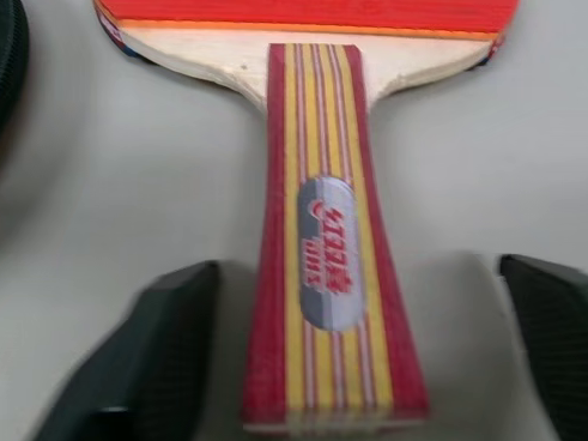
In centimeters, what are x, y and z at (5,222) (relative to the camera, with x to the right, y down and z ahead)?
(-6.7, 0.0, 11.1)

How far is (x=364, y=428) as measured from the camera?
8.6cm

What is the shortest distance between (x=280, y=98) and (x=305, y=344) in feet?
0.203

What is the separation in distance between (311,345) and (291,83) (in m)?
0.068

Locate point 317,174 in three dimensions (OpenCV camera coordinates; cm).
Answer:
(0.5, -1.0, 10.2)

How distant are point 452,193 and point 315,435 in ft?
0.230

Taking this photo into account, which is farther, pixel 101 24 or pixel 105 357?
pixel 101 24

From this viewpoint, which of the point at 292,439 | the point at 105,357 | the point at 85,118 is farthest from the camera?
the point at 85,118

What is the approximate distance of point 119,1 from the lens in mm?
136

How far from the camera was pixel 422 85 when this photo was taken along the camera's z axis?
0.144 metres

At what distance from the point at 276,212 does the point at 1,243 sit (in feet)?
0.209

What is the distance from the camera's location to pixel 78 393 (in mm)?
63

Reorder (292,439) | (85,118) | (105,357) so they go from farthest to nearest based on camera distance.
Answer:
(85,118) > (292,439) > (105,357)

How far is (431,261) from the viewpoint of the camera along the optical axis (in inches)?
4.36

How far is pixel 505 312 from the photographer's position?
0.102m

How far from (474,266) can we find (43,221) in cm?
10.2

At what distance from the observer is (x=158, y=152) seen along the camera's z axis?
0.416 feet

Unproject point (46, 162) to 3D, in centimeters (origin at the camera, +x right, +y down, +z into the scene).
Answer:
(-6.2, -1.4, 12.0)

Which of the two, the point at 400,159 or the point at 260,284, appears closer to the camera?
the point at 260,284

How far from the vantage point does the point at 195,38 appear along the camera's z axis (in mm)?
133

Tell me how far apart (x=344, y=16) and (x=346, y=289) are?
0.090 metres

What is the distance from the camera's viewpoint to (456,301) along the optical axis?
104 mm

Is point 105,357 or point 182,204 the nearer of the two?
point 105,357
